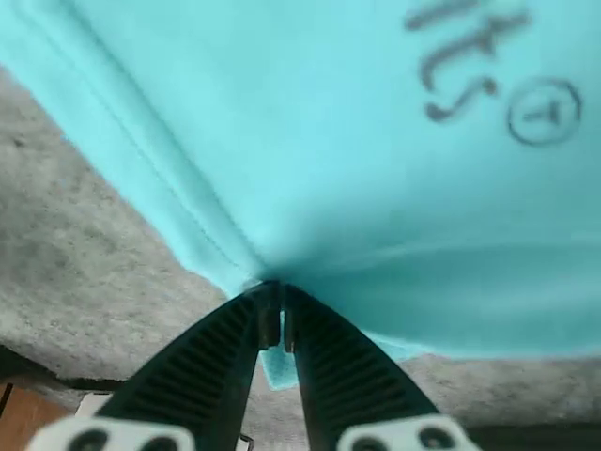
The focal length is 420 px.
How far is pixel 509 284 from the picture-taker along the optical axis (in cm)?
13.1

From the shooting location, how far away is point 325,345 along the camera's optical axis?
4.10 inches

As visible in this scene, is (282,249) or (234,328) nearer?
(234,328)

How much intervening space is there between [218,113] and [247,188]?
0.024 m

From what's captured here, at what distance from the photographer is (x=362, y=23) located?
0.291 ft

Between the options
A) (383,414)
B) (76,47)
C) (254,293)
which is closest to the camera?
(383,414)

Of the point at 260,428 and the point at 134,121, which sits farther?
the point at 260,428

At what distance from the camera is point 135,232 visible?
0.145 meters

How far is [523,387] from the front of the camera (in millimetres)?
171

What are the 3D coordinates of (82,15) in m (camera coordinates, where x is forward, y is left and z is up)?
(0.097, 0.052, 0.048)

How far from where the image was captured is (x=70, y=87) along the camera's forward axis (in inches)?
4.34

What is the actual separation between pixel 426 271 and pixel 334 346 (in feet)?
0.135

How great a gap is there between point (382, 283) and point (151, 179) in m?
0.077

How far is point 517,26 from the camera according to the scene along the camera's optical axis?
0.085 meters

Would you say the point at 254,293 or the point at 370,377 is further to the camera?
the point at 254,293

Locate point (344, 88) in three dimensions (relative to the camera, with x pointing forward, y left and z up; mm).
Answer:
(99, -8, 32)

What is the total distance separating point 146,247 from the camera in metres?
0.150

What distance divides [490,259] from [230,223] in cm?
8.0

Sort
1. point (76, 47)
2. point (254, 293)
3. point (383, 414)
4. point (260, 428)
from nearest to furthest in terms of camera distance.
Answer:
point (383, 414), point (76, 47), point (254, 293), point (260, 428)

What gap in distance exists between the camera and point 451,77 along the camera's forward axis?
0.094 m

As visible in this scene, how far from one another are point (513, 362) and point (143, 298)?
0.479ft

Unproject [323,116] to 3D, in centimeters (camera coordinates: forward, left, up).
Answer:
(10.5, -0.3, 2.7)
